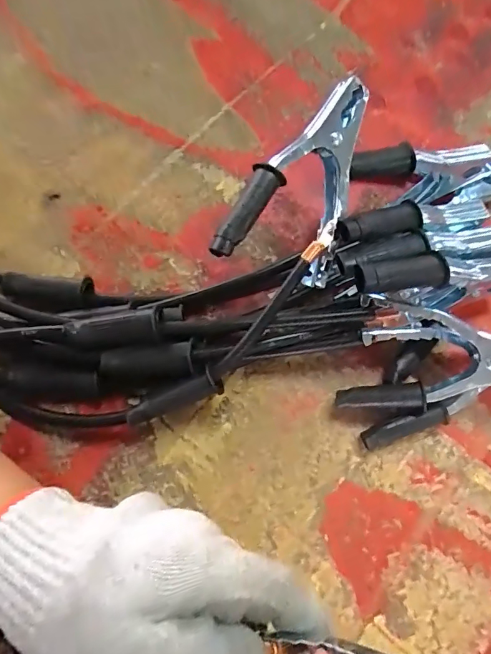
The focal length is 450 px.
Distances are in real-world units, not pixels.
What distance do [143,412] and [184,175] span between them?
20.7 centimetres

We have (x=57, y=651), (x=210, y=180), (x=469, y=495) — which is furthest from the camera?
(x=210, y=180)

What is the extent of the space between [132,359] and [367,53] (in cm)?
38.0

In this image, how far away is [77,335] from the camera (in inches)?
12.42

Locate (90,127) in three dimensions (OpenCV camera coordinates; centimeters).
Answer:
(-13.7, -18.0, 42.0)

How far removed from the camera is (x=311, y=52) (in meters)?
0.437

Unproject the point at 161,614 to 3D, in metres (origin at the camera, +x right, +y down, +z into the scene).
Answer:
(-0.031, 0.110, 0.190)

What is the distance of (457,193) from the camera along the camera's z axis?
0.359 m

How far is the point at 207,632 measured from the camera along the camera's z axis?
18.8 cm

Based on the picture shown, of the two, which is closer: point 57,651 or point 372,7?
point 57,651

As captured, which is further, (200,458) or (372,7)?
(372,7)

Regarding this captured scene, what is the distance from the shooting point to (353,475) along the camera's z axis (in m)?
0.316

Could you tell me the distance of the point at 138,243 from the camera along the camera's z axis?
0.379m

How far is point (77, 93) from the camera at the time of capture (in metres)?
0.434

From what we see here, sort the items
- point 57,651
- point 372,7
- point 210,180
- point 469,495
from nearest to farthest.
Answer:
point 57,651
point 469,495
point 210,180
point 372,7

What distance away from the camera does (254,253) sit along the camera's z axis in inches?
14.72

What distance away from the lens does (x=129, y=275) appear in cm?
37.0

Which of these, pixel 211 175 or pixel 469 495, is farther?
pixel 211 175

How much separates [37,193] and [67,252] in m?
0.068

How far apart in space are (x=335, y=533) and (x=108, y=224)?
28.9 centimetres

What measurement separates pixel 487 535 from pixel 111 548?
24.6cm

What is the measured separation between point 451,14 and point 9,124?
45.7 cm

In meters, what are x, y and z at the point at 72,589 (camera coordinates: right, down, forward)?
(-0.064, 0.099, 0.191)
